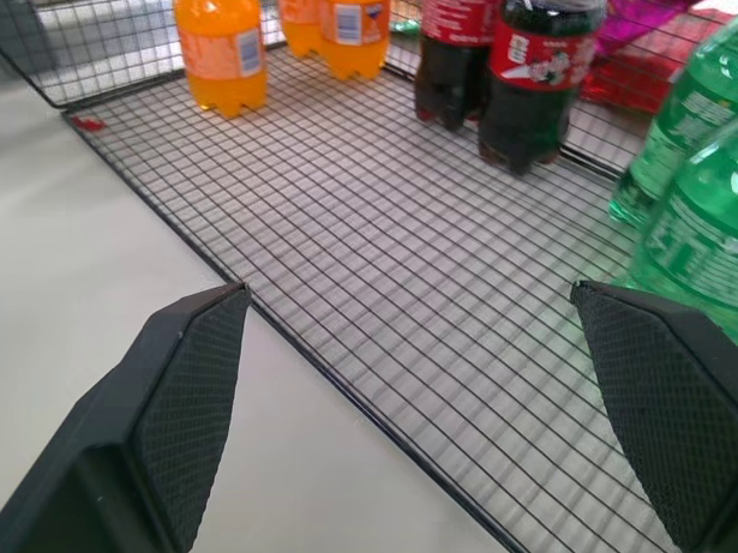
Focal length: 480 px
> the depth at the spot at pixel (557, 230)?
about 30.4 cm
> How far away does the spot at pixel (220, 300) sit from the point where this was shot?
about 8.6 cm
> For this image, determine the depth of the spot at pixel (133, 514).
about 6.0 cm
